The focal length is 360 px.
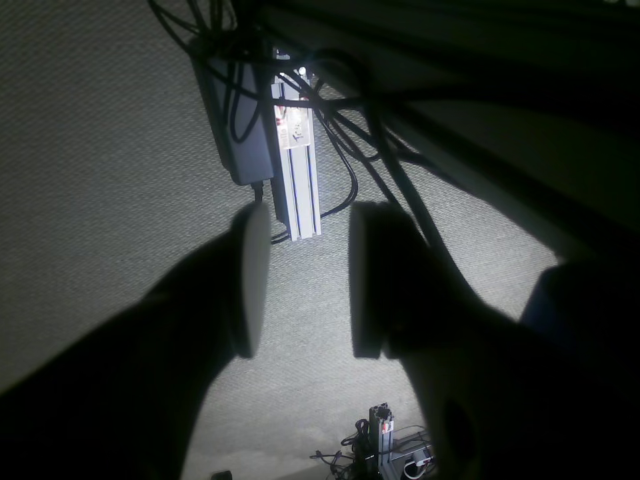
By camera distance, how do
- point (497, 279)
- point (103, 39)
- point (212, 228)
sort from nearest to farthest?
1. point (103, 39)
2. point (212, 228)
3. point (497, 279)

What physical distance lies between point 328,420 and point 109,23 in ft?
3.936

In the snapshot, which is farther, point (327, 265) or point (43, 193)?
point (327, 265)

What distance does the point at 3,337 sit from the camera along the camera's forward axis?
696mm

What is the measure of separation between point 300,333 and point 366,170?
45.5cm

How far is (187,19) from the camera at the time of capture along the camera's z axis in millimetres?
501

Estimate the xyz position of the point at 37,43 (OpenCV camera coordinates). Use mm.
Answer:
(-370, -258, 472)

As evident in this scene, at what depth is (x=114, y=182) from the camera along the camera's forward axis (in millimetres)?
590

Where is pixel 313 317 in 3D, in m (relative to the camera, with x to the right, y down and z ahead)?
(-0.016, 0.195, 0.906)

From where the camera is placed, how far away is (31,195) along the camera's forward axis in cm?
56.9

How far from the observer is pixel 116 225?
630 millimetres

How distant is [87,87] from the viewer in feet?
1.678

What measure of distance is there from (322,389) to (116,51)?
0.979m

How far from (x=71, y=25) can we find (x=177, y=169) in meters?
0.227

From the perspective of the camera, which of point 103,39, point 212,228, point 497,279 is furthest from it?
point 497,279

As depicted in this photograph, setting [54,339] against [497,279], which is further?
[497,279]

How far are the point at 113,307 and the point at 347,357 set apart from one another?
622mm

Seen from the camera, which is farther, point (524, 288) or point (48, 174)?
point (524, 288)

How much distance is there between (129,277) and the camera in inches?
27.29

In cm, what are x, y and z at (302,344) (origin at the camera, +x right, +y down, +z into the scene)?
(-4.7, 27.6, 95.5)

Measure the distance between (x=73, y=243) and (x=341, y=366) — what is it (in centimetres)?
75.0

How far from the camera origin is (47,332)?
0.714 m

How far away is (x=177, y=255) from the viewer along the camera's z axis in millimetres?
693
